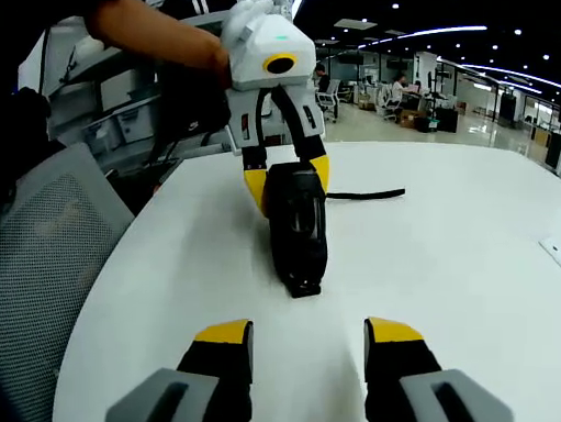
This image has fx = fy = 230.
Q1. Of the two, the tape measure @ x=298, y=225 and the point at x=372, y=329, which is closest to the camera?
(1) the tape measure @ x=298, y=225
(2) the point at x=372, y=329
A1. 2

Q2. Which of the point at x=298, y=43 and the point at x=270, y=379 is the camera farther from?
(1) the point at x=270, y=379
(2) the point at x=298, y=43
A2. 2

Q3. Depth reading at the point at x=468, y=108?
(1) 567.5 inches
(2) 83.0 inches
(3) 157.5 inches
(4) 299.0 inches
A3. 3

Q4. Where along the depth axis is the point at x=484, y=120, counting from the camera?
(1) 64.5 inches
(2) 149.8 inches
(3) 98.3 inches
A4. 2

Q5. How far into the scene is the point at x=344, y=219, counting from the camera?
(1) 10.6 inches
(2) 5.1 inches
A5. 1

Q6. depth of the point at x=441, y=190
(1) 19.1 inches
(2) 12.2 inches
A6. 2

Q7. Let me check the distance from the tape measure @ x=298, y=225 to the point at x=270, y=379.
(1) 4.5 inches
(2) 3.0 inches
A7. 1

